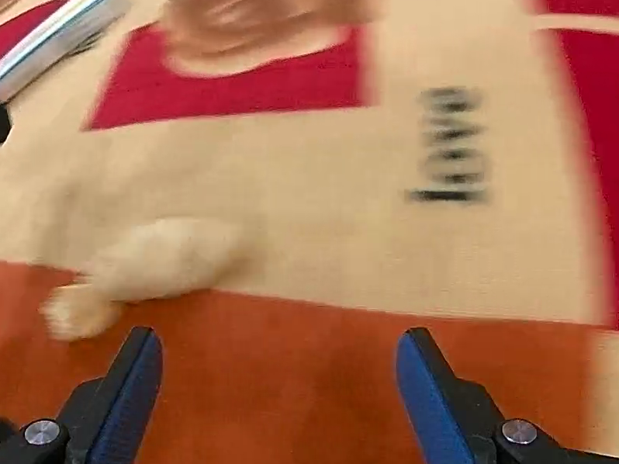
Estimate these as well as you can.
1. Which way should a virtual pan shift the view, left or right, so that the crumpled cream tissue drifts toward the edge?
right
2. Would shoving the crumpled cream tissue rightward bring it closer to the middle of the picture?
yes
